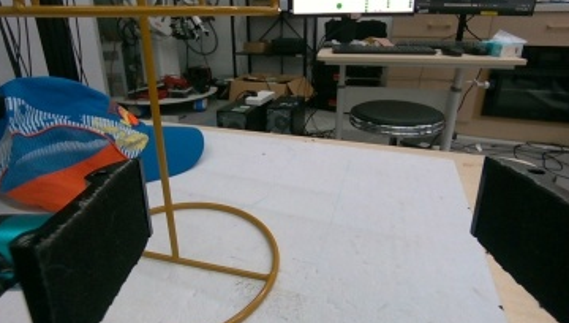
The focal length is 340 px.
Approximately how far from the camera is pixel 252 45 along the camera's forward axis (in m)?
3.126

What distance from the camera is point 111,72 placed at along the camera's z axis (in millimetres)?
2825

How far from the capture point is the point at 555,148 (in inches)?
85.80

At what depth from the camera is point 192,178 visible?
1.288 ft

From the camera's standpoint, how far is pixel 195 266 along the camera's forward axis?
25.7 cm

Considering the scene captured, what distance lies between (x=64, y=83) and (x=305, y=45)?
2775mm

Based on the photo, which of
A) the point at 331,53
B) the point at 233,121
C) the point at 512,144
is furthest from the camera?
the point at 512,144

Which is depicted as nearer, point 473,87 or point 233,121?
point 233,121

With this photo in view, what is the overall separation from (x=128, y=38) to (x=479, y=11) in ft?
8.386

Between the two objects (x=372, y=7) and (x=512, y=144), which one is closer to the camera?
(x=372, y=7)

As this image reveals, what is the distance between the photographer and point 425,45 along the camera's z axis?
1.588 metres

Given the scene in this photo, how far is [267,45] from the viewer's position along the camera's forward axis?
3.061 metres

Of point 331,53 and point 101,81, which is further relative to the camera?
point 101,81

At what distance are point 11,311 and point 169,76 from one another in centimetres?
301.8

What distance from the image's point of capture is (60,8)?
0.126 m

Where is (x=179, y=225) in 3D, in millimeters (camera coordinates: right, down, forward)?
(-95, 58, 308)

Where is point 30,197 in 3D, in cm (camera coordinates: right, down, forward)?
(-24.6, 3.5, 32.3)

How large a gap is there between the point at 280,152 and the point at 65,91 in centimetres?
26.4

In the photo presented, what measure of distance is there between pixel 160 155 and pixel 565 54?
2616 millimetres

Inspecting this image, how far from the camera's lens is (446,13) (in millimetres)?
1606

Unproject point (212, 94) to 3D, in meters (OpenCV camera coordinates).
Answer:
(-0.658, -0.614, 3.104)

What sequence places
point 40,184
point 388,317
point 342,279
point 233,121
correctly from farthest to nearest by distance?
point 233,121
point 40,184
point 342,279
point 388,317

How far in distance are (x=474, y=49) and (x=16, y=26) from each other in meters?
1.946
